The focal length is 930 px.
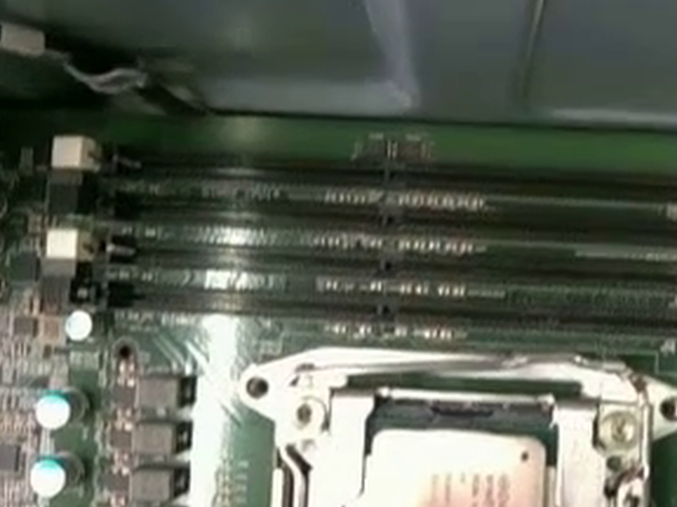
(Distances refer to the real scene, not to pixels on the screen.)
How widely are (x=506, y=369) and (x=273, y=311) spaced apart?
5.5 cm

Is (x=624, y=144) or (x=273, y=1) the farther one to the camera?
(x=624, y=144)

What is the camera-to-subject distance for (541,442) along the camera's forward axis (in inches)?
7.90

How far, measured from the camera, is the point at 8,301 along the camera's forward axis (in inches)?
8.95

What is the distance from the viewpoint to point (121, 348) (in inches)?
8.75

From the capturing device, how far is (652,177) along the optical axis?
0.670ft

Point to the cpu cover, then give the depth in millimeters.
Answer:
[617,468], 199 millimeters

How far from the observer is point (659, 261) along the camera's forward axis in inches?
7.99

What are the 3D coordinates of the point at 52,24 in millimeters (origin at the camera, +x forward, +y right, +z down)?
(182, -53, -43)

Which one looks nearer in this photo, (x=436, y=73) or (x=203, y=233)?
(x=436, y=73)

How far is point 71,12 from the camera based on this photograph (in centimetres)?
17.5

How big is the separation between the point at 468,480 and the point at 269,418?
0.158ft

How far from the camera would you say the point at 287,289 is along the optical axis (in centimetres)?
21.6

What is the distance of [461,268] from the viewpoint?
0.689 ft

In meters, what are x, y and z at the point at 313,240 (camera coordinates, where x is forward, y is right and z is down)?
(0.216, -0.005, -0.003)

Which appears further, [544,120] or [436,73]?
[544,120]

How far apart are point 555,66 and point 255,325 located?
9.2cm

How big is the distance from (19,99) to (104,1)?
7.1 centimetres
